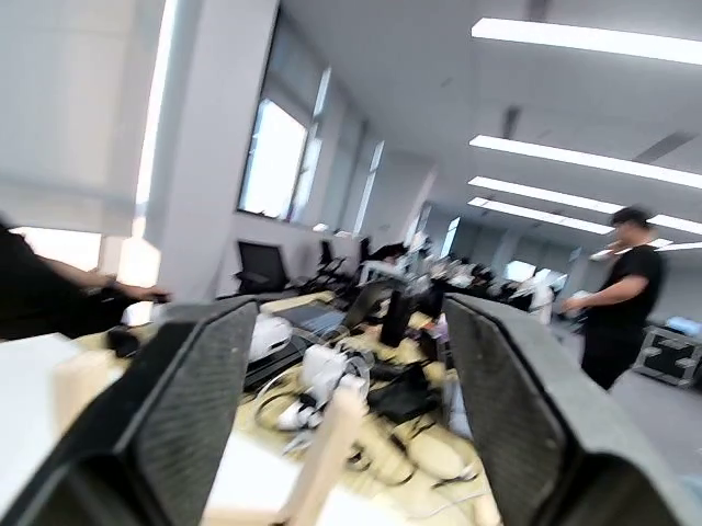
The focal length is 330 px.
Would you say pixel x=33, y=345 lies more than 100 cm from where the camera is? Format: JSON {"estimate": false}
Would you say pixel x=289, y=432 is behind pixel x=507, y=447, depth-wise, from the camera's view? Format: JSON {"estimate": true}
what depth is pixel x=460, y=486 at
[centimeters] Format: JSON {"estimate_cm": 55.9}
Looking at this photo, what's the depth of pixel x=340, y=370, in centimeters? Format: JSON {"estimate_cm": 63.6}
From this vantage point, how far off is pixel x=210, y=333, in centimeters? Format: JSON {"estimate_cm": 7.2}
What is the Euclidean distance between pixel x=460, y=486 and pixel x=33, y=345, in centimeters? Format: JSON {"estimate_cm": 78.2}
